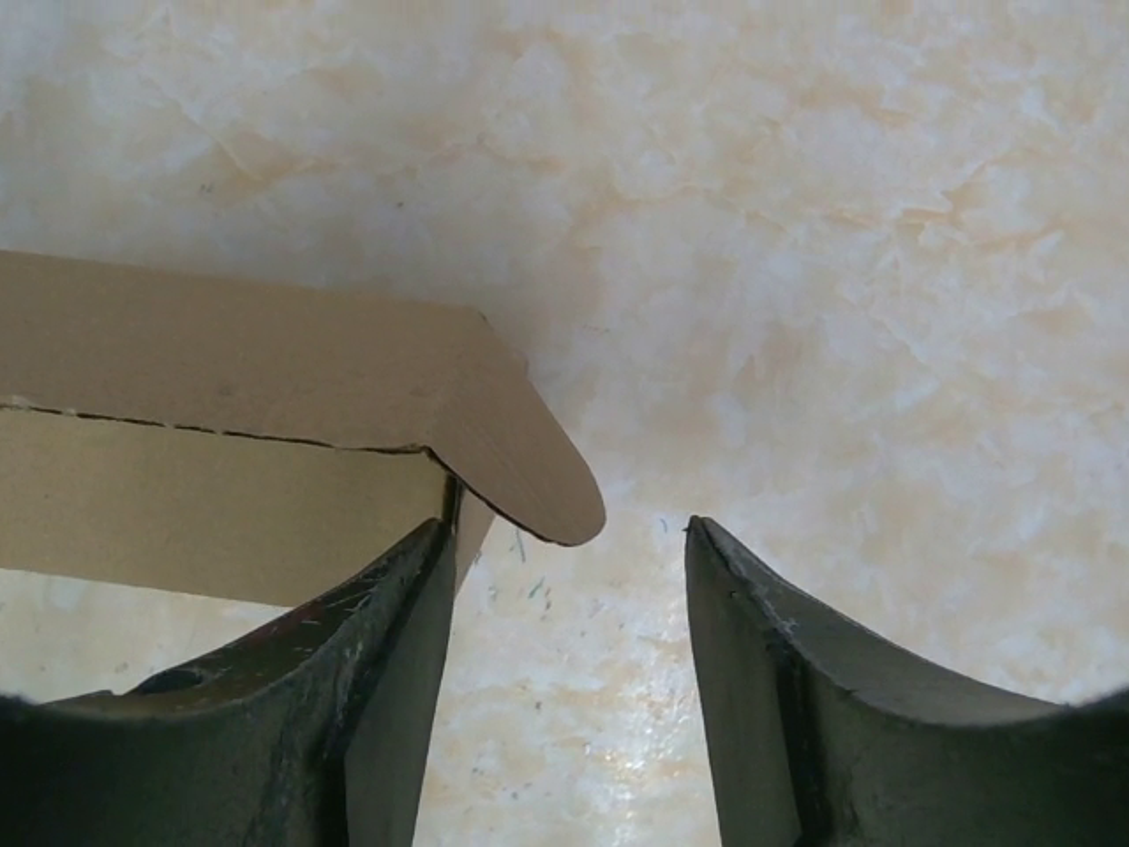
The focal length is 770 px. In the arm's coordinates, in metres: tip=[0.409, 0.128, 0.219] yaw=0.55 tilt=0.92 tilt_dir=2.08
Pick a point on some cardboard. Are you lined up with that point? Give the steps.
Cardboard: pixel (145, 484)
Where the gripper would land if lowered straight down: (555, 497)
Error right in the image ~ -0.084 m
Error up in the image ~ 0.010 m
Image right, in the arm's axes = (cos(yaw), sin(yaw)) = (cos(0.55), sin(0.55)) = (0.853, 0.523)
Image up, in the arm's axes = (-sin(yaw), cos(yaw)) = (-0.523, 0.853)
Move = error right * image right + error up * image up = -0.084 * (0.853, 0.523) + 0.010 * (-0.523, 0.853) = (-0.077, -0.035) m
Target = tip + move = (0.409, 0.128) + (-0.077, -0.035) = (0.332, 0.093) m
Distance to move = sqrt((-0.077)**2 + (-0.035)**2) = 0.085 m
Lined up (within 0.02 m)? 0.085 >= 0.02, so no
